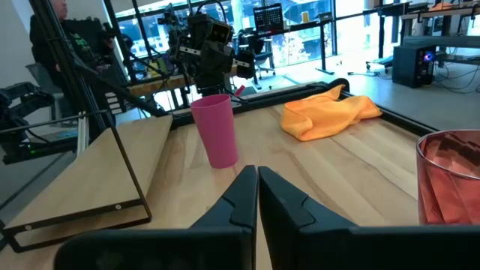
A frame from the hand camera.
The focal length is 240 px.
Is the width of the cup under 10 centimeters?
yes
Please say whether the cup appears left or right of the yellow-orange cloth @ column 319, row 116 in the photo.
left
